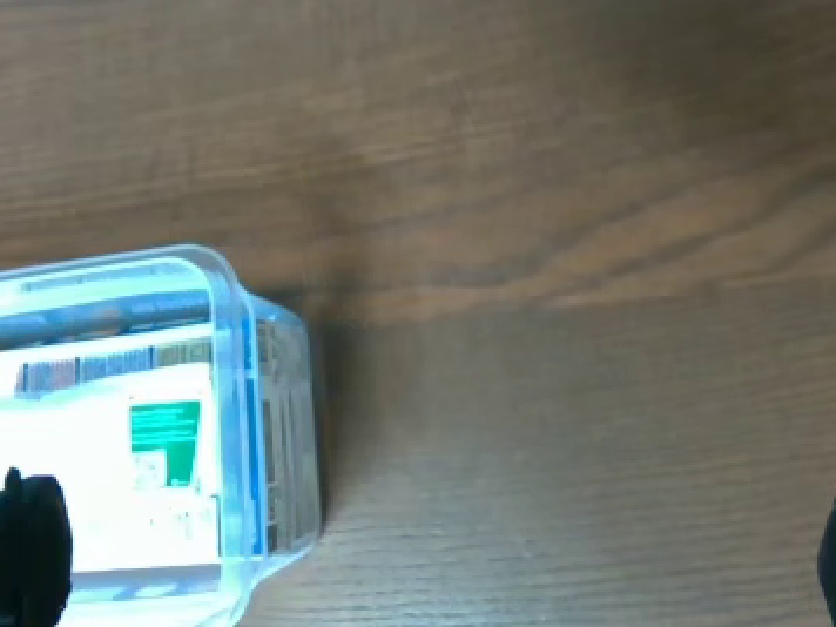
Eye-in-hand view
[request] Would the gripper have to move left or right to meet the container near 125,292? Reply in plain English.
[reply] In this image, the container near 125,292 sits on the gripper's left.
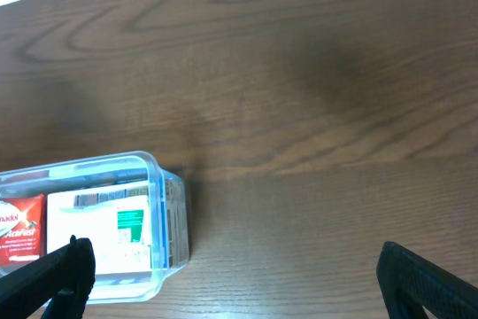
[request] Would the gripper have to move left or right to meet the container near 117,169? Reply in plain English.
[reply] In this image, the container near 117,169 sits on the gripper's left.
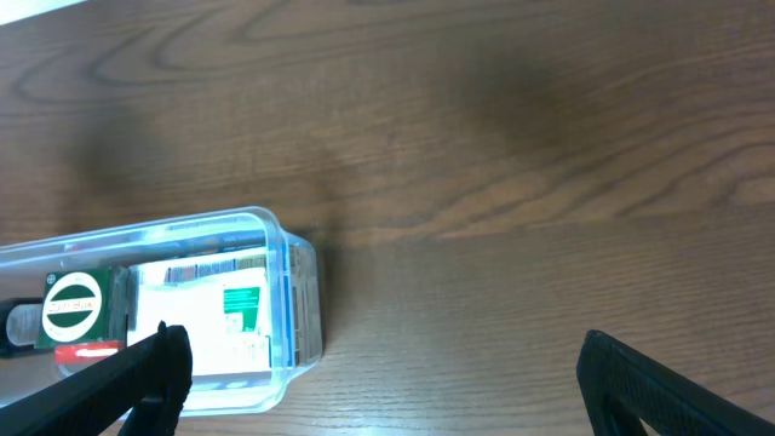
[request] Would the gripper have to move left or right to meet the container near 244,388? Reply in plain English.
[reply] In this image, the container near 244,388 sits on the gripper's left.
